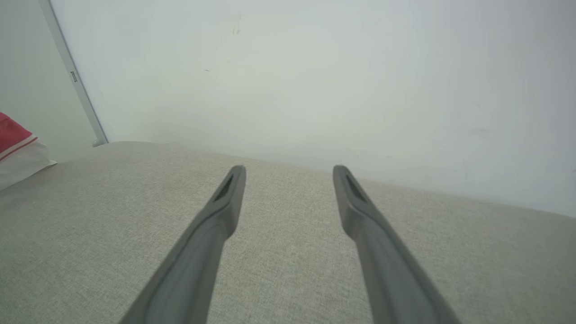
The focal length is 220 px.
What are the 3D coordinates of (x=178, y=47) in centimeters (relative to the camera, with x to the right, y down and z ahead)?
(-29.2, -30.4, 58.7)

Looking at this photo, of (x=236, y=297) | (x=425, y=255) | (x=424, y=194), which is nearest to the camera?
(x=236, y=297)

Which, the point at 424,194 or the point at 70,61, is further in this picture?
the point at 70,61

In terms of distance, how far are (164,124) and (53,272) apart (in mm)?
581

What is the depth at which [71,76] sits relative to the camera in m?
0.768

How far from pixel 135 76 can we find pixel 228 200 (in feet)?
2.660

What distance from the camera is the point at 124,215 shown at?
12.34 inches

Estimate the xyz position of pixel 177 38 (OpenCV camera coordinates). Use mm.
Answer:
(-293, -325, 576)

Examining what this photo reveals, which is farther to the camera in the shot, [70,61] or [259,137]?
[70,61]

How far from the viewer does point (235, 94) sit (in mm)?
590

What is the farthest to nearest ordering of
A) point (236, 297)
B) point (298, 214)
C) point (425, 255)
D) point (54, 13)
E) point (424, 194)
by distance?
point (54, 13) > point (424, 194) > point (298, 214) > point (425, 255) > point (236, 297)

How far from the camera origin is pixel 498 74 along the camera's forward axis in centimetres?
37.9

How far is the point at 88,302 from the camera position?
0.685 ft

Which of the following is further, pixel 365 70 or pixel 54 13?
pixel 54 13

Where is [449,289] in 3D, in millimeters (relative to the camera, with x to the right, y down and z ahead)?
(164, 131, 214)

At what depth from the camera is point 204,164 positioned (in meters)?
0.455

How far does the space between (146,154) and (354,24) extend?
1.728 ft

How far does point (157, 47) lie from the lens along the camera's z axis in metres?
0.611

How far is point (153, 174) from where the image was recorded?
41.3cm

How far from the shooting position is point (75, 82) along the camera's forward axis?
78.2cm

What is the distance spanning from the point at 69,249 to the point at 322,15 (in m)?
0.560

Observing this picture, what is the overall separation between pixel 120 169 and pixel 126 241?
8.83 inches

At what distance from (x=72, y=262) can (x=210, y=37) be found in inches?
20.61
